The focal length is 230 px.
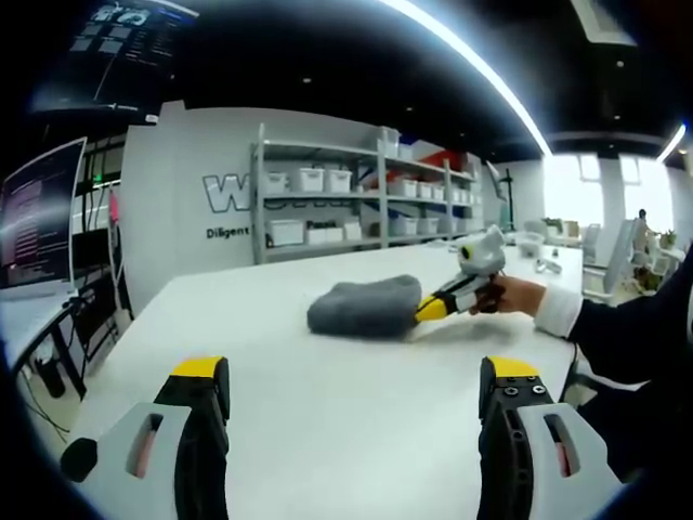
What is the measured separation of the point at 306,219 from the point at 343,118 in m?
1.74

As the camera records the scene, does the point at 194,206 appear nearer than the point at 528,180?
Yes

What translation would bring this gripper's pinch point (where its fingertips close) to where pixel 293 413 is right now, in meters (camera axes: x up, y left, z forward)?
(-0.112, 0.057, 0.072)

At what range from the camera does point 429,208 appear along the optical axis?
13.661 ft

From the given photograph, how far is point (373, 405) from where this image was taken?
0.21m

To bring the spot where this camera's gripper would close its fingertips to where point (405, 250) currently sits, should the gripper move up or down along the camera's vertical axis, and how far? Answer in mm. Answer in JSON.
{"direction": "up", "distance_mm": 100}

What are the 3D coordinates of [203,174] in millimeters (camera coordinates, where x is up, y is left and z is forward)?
(986, 1736, 2167)

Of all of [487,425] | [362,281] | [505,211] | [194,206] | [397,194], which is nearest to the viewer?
[487,425]

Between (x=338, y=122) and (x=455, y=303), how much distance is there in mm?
3493

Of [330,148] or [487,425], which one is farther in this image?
[330,148]

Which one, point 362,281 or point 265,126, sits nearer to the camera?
point 362,281

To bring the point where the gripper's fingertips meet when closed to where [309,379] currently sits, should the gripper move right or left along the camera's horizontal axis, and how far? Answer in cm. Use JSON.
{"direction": "left", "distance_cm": 5.0}

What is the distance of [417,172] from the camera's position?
366.6cm

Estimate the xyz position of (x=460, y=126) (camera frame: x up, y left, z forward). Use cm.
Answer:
(244.0, -203.1, 336.1)

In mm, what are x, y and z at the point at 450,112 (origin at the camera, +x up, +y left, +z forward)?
(2373, -1628, 2903)

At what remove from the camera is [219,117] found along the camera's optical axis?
2.14m

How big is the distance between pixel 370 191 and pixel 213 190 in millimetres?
2168

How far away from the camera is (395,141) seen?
9.515 feet

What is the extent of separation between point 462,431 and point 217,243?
110.11 inches

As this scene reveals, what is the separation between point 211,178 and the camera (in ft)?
7.34

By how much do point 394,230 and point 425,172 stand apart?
4.063ft

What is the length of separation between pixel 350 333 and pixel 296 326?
111 millimetres

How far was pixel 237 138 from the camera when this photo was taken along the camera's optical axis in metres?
2.34

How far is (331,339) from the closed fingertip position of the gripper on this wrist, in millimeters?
255

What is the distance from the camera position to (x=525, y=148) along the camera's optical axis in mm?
3805

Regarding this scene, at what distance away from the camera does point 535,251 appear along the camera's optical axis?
91.8cm

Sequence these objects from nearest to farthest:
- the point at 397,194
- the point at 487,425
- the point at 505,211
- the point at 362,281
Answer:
the point at 487,425 → the point at 362,281 → the point at 505,211 → the point at 397,194
